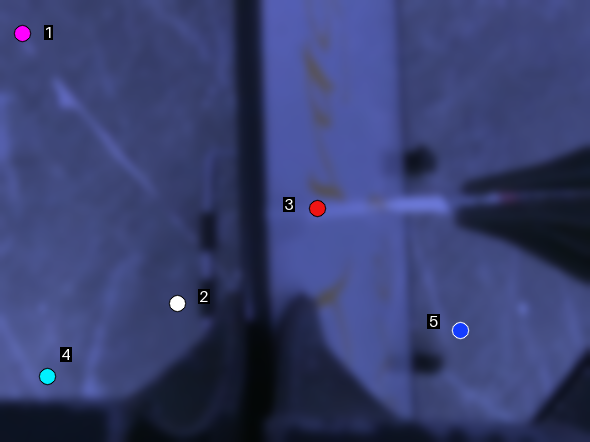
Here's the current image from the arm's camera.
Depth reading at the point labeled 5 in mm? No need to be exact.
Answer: Maybe 437 mm.
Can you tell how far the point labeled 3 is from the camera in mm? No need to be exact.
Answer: 167 mm.
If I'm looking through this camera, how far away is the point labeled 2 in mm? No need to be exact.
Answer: 368 mm.
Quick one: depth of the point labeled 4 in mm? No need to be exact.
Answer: 338 mm or so.
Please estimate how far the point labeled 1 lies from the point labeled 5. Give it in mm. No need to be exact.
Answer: approx 379 mm
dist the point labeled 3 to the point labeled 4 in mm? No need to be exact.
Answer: Looks like 256 mm.
